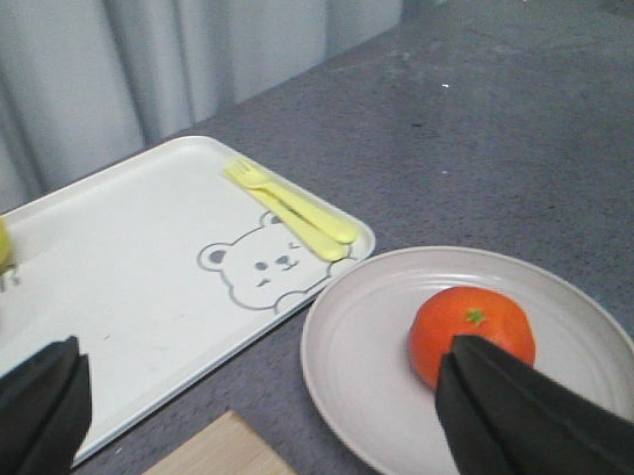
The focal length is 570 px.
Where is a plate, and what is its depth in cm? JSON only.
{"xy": [367, 391], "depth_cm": 36.5}
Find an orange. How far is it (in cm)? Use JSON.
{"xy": [462, 310], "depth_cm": 34.2}
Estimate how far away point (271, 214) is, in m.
0.515
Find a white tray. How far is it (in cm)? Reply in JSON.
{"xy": [139, 258], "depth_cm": 47.7}
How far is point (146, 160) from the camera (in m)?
0.591
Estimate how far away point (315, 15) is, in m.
0.724
